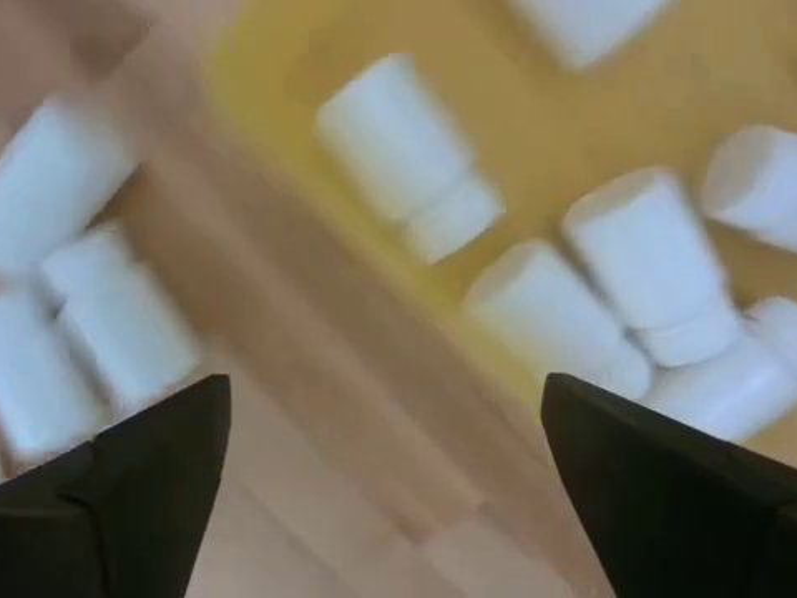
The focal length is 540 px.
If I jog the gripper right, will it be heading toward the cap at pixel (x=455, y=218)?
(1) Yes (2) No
(1) Yes
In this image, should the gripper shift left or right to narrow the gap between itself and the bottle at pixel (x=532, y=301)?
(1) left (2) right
(2) right
